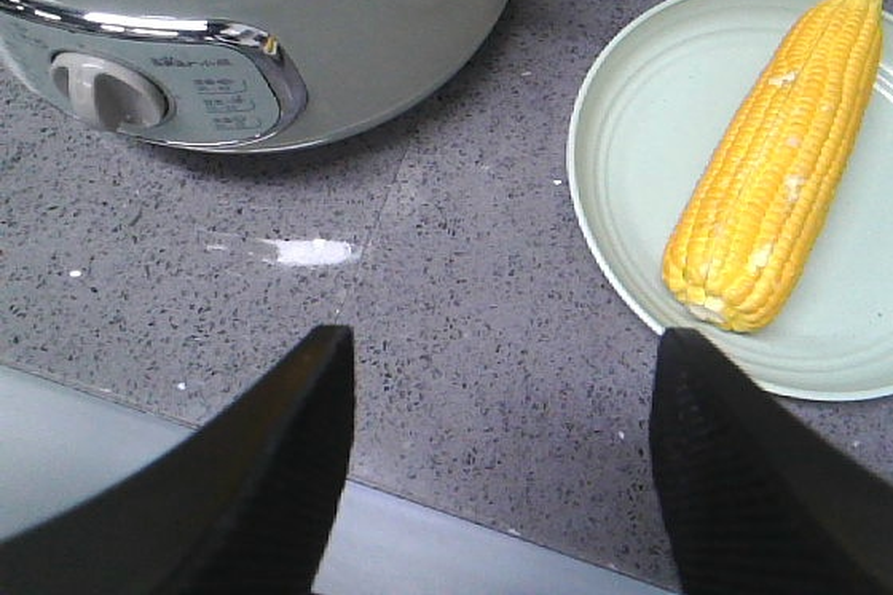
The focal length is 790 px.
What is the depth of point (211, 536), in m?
0.07
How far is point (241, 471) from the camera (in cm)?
7.7
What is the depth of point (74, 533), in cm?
6.5
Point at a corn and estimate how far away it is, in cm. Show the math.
Location: (753, 219)
Edges: (734, 119), (841, 172)
Span in pixels = sqrt((841 - 734)^2 + (172 - 119)^2) = 119 px
True span ≈ 4.8 cm
Distance from the camera = focal length * true span / span in pixels = 790 * 4.8 / 119 = 31.9 cm
